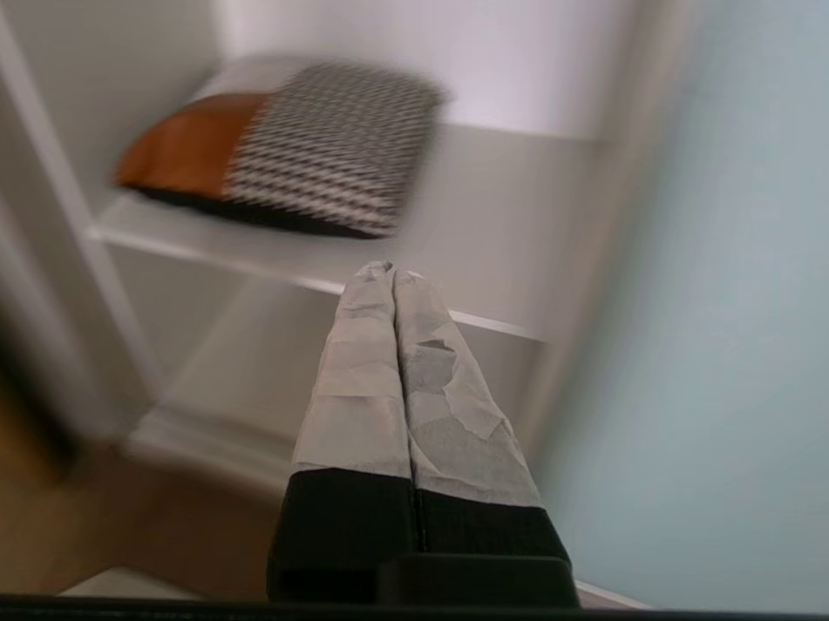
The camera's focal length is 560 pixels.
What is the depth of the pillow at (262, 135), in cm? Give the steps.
Physical size ~ 36.7 cm
Edges: (165, 119), (418, 163)
Apparent size = sqrt((418 - 165)**2 + (163 - 119)**2) = 257 px
Depth = focal length * physical size / apparent size = 560 * 36.7 / 257 = 80.0 cm
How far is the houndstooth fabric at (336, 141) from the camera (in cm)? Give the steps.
Physical size ~ 23.9 cm
Edges: (255, 121), (417, 162)
Apparent size = sqrt((417 - 255)**2 + (162 - 121)**2) = 167 px
Depth = focal length * physical size / apparent size = 560 * 23.9 / 167 = 80.1 cm
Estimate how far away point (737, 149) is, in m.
0.375
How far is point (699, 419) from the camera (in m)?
0.557
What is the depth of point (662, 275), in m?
0.464
